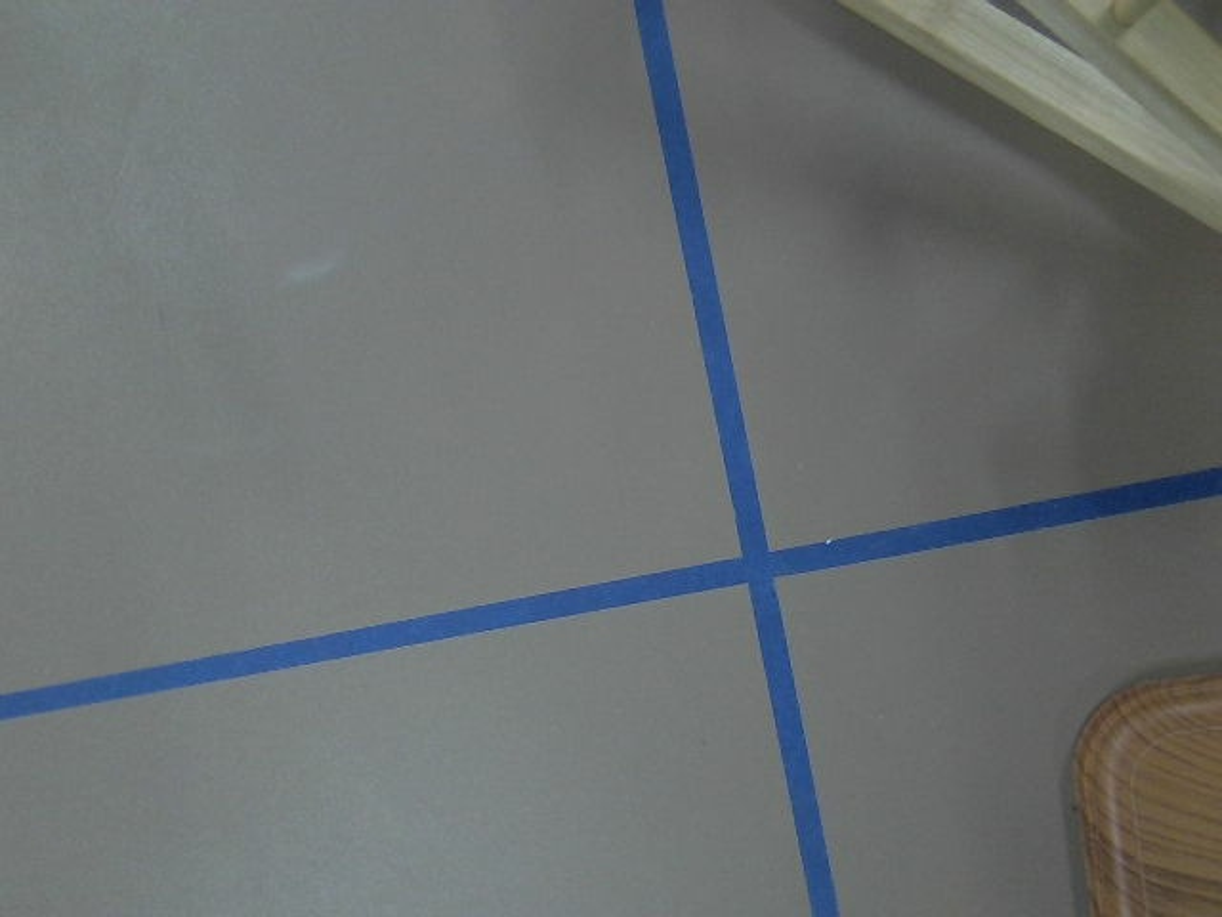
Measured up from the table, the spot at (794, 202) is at 0 millimetres.
